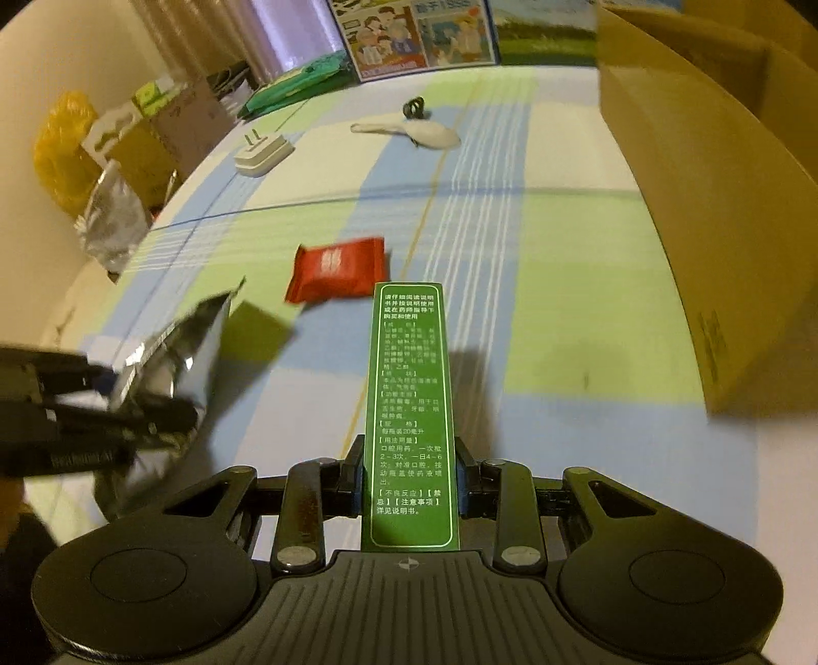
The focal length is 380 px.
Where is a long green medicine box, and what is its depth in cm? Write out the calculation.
Pixel: (411, 409)
Edge pixels: (366, 416), (452, 416)
Span in the image = 452 - 366 = 86 px
Physical span ≈ 2.6 cm
Distance = focal length × physical span / span in the image = 380 × 2.6 / 86 = 11.5 cm
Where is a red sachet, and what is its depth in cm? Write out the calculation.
Pixel: (337, 269)
Edge pixels: (292, 275), (387, 265)
Span in the image = √((387 - 292)² + (275 - 265)²) = 96 px
Physical span ≈ 6.6 cm
Distance = focal length × physical span / span in the image = 380 × 6.6 / 96 = 26.1 cm
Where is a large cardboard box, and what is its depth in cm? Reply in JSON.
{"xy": [689, 169], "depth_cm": 14.3}
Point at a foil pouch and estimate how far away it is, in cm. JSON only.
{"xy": [173, 352], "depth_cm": 19.2}
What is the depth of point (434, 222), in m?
0.274
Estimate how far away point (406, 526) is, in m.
0.091
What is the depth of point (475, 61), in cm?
42.5
